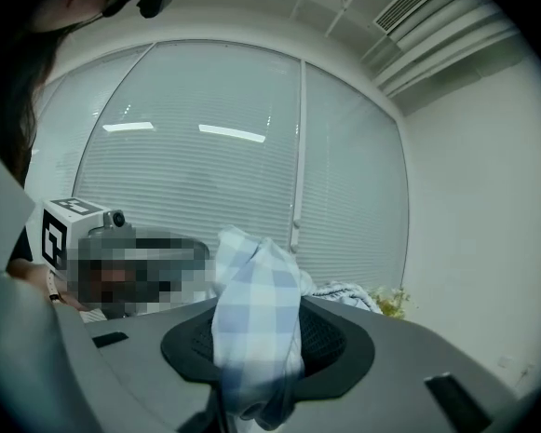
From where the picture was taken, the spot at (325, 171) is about 0.660m away.
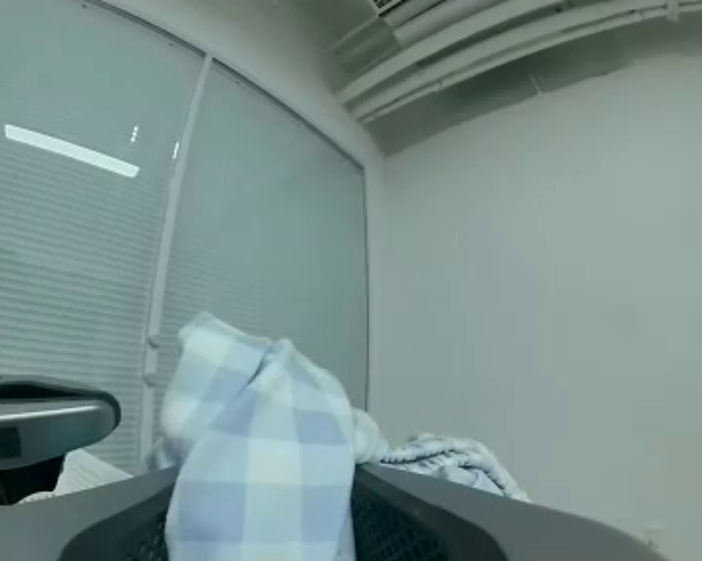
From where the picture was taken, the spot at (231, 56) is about 1.074m away.
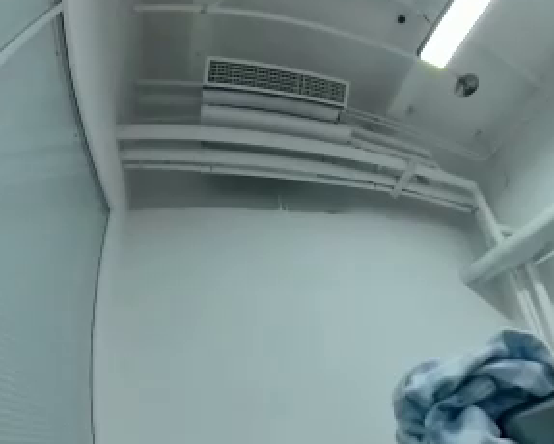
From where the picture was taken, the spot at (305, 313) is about 1.701m away.
